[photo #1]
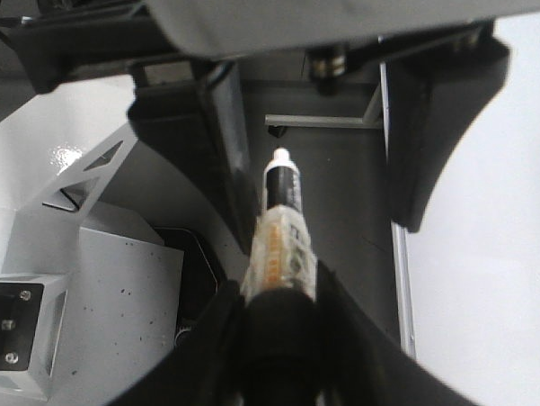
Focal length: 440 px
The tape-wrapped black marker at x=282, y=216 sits 14.0 cm from the camera.
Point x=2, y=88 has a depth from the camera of 124.1 cm.
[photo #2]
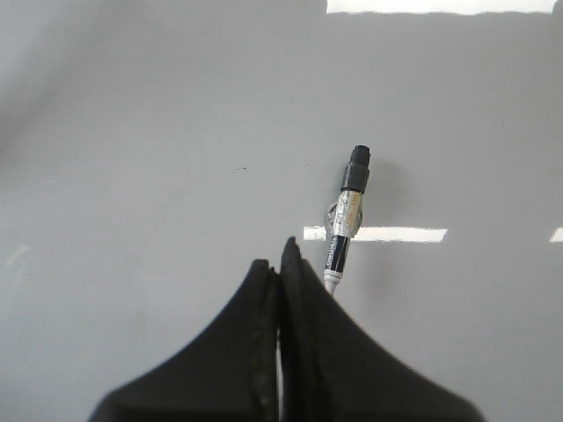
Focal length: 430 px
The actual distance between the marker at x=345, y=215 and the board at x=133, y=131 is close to 19.7 cm.
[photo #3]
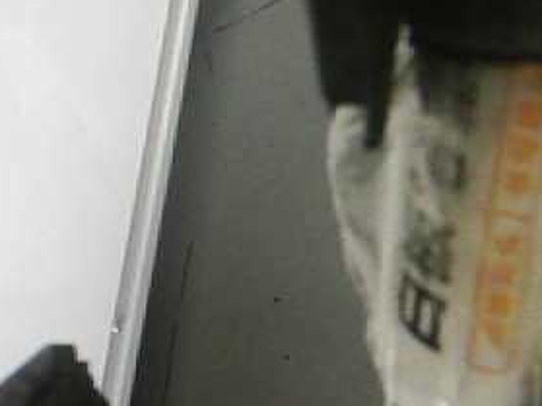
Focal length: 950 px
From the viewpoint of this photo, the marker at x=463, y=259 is 7.9 cm away.
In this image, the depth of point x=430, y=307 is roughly 8.3 cm.
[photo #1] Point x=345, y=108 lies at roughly 127.0 cm from the camera.
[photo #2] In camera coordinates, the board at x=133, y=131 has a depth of 37.8 cm.
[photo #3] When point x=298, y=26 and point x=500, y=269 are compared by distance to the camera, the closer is point x=500, y=269.
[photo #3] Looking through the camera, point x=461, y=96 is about 7.5 cm away.
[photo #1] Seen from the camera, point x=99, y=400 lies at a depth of 64.4 cm.
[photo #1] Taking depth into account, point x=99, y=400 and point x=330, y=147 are 85.0 cm apart.
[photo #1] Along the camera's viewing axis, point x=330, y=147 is 124.6 cm out.
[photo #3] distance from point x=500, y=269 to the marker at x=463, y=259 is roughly 0.3 cm
